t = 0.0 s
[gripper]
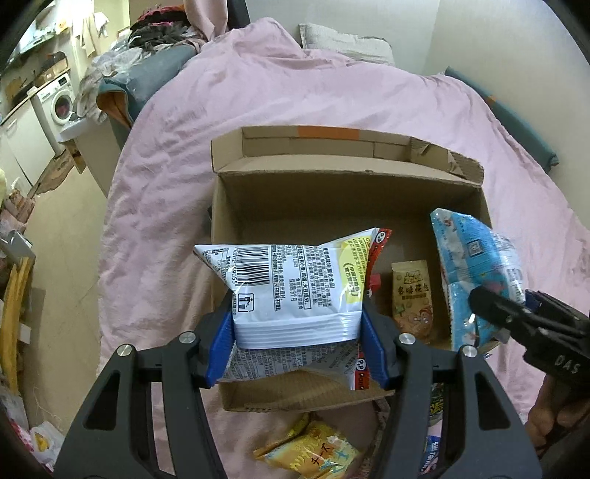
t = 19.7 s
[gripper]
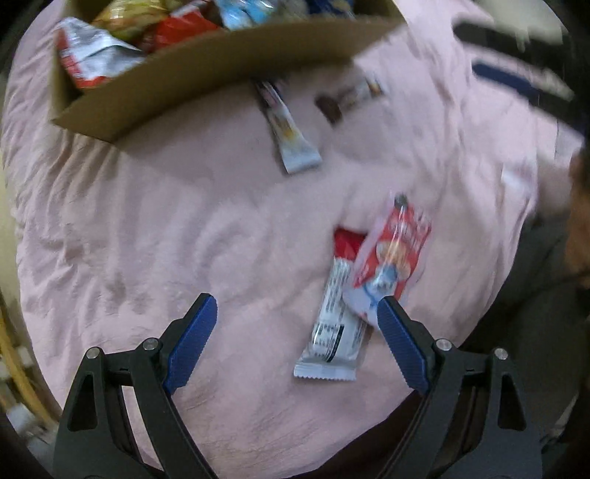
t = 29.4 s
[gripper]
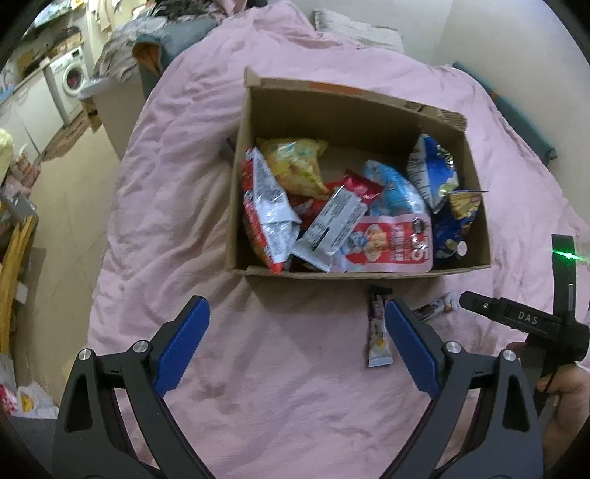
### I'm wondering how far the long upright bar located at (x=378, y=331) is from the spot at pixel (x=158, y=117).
I'd say 43.2 cm.

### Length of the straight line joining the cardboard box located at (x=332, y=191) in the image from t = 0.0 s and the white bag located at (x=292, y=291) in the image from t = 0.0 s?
I get 13.1 cm.

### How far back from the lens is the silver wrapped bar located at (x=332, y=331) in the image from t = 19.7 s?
The silver wrapped bar located at (x=332, y=331) in the image from t = 19.7 s sits about 13.7 cm away.

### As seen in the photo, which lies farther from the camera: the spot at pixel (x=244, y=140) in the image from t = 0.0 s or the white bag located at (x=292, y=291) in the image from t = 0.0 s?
Looks like the spot at pixel (x=244, y=140) in the image from t = 0.0 s.

